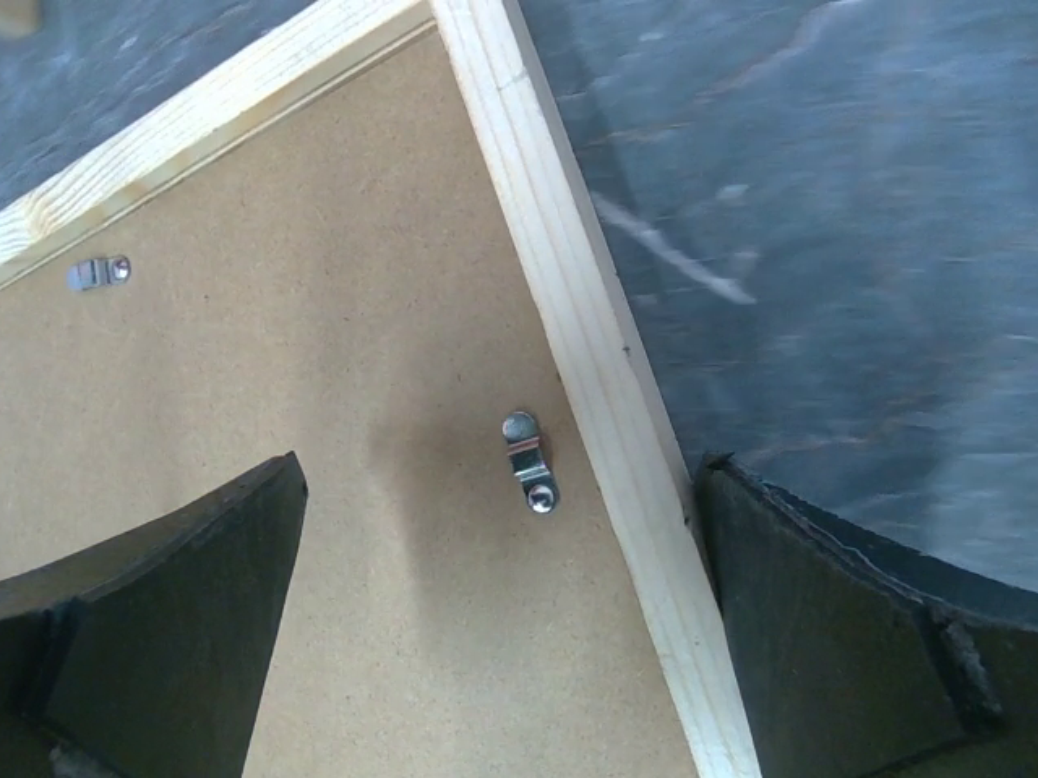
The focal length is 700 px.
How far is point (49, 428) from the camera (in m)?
0.214
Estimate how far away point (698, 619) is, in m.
0.137
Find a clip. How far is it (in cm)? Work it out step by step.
Location: (529, 462)
Opposite edges: (514, 410), (544, 513)
Apparent size = √((544 - 514)² + (513 - 410)²) = 107 px
Real size ≈ 2.4 cm
Depth = focal length × real size / apparent size = 700 × 2.4 / 107 = 15.7 cm
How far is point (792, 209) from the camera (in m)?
0.145
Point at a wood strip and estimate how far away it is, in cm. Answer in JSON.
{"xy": [583, 324], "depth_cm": 14.5}
